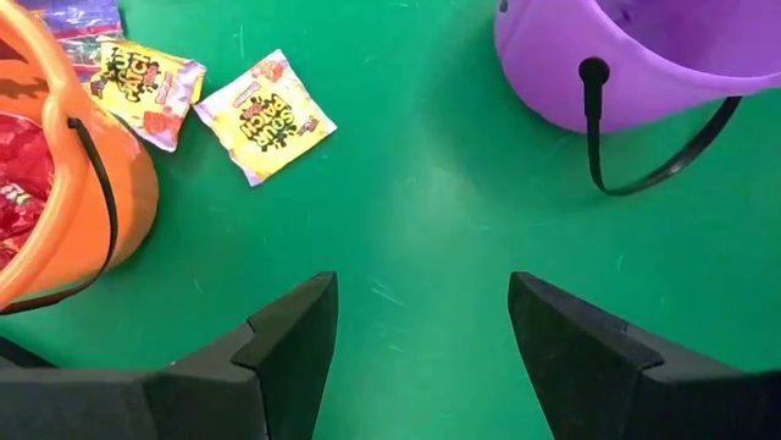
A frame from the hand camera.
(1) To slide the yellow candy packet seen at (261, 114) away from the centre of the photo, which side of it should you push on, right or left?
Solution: right
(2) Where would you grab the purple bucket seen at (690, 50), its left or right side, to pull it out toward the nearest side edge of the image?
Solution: right
